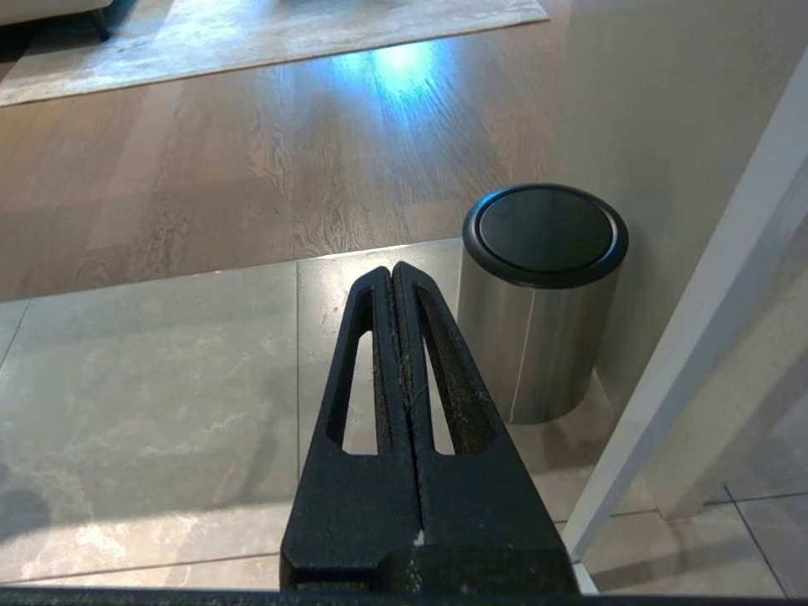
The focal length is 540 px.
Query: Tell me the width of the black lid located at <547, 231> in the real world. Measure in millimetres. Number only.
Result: 201
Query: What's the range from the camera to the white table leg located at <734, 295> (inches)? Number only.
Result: 10.3
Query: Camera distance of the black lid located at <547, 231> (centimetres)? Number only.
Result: 69.9
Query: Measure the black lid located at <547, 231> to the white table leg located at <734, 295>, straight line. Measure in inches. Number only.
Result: 17.8
